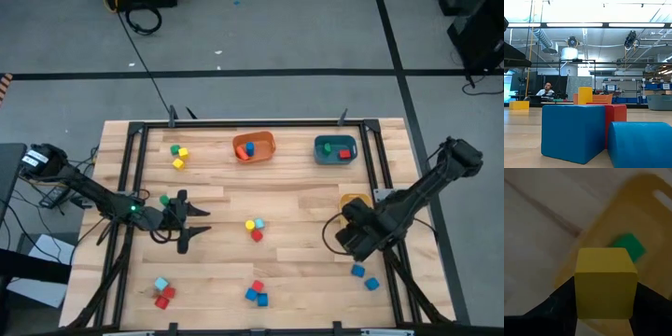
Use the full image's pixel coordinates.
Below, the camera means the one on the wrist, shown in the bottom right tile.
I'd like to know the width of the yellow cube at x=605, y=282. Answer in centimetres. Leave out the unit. 3.2
